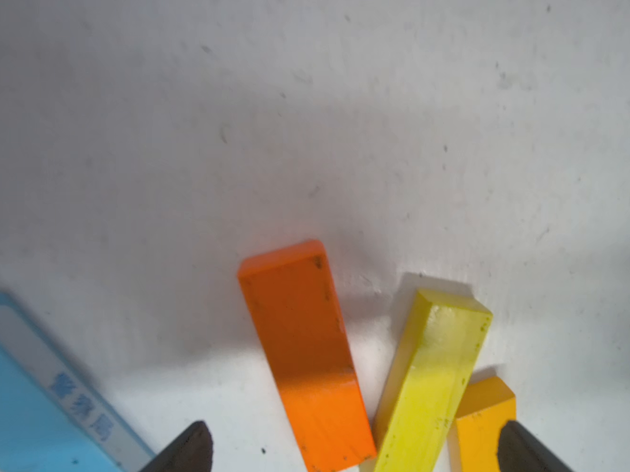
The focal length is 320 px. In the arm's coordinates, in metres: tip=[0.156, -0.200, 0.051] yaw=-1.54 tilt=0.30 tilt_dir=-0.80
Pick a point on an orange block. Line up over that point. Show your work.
Orange block: at (301, 349)
Going straight down, the gripper lands at: (324, 381)
Gap right in the image ≈ -0.008 m
Gap up in the image ≈ 0.013 m
Image right, in the arm's axes = (cos(yaw), sin(yaw)) = (cos(-1.54), sin(-1.54)) = (0.031, -1.000)
Image up, in the arm's axes = (-sin(yaw), cos(yaw)) = (1.000, 0.031)
Move = gap right * image right + gap up * image up = -0.008 * (0.031, -1.000) + 0.013 * (1.000, 0.031) = (0.013, 0.008) m
Target = tip + move = (0.156, -0.200) + (0.013, 0.008) = (0.169, -0.192) m
Distance to move = sqrt(0.013^2 + 0.008^2) = 0.015 m
Lined up already (within 0.02 m)? 0.015 < 0.02, so yes
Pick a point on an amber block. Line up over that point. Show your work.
Amber block: at (480, 439)
Going straight down, the gripper lands at: (324, 381)
Gap right in the image ≈ 0.072 m
Gap up in the image ≈ -0.043 m
Image right, in the arm's axes = (cos(yaw), sin(yaw)) = (cos(-1.54), sin(-1.54)) = (0.031, -1.000)
Image up, in the arm's axes = (-sin(yaw), cos(yaw)) = (1.000, 0.031)
Move = gap right * image right + gap up * image up = 0.072 * (0.031, -1.000) + (-0.043) * (1.000, 0.031) = (-0.041, -0.073) m
Target = tip + move = (0.156, -0.200) + (-0.041, -0.073) = (0.115, -0.273) m
Distance to move = sqrt((-0.041)^2 + (-0.073)^2) = 0.084 m
Lined up already (within 0.02 m)? 0.084 >= 0.02, so no
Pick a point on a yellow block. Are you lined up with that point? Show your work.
Yellow block: at (429, 389)
Going straight down, the gripper lands at: (324, 381)
Gap right in the image ≈ 0.045 m
Gap up in the image ≈ -0.013 m
Image right, in the arm's axes = (cos(yaw), sin(yaw)) = (cos(-1.54), sin(-1.54)) = (0.031, -1.000)
Image up, in the arm's axes = (-sin(yaw), cos(yaw)) = (1.000, 0.031)
Move = gap right * image right + gap up * image up = 0.045 * (0.031, -1.000) + (-0.013) * (1.000, 0.031) = (-0.012, -0.045) m
Target = tip + move = (0.156, -0.200) + (-0.012, -0.045) = (0.144, -0.245) m
Distance to move = sqrt((-0.012)^2 + (-0.045)^2) = 0.047 m
Lined up (within 0.02 m)? 0.047 >= 0.02, so no
